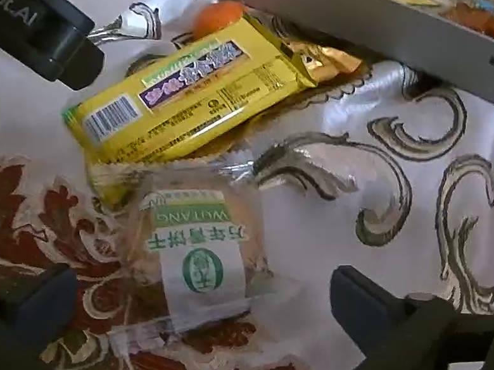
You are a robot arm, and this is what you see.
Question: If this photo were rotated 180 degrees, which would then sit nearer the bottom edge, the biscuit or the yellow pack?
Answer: the yellow pack

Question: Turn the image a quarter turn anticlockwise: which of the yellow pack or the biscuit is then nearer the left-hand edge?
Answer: the yellow pack

